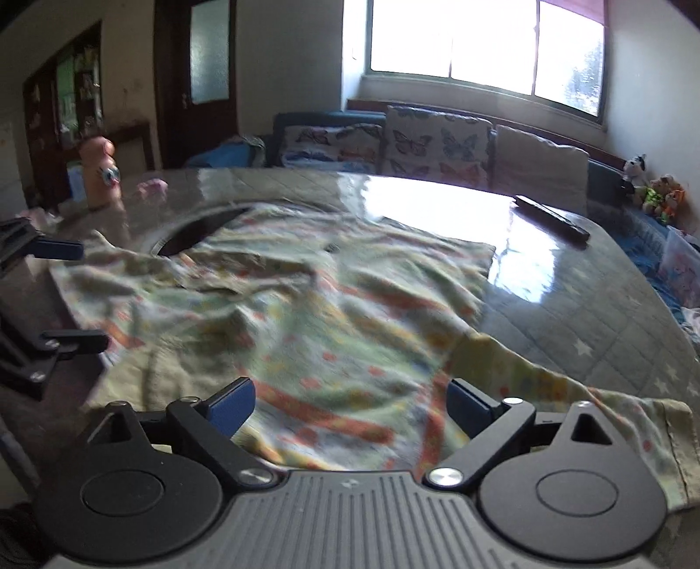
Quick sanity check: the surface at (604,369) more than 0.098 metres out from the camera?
Yes.
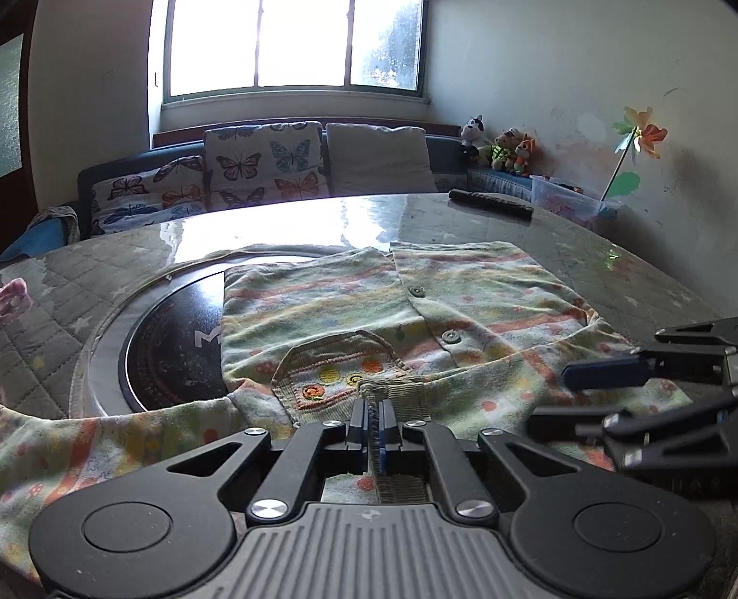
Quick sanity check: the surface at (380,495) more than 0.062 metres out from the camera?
Yes.
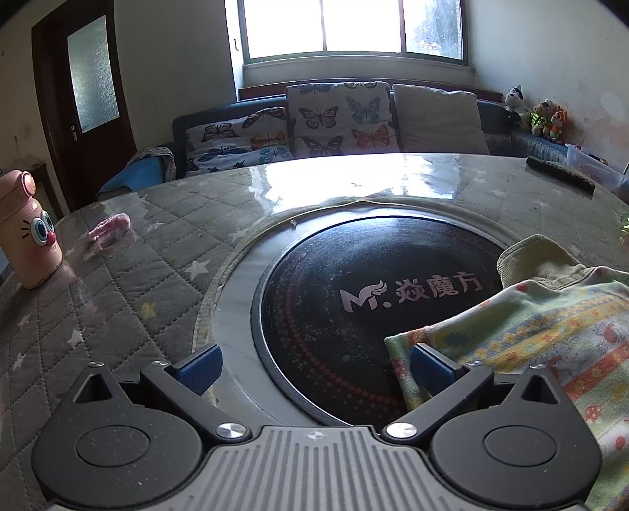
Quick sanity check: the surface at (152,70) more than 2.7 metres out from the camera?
No.
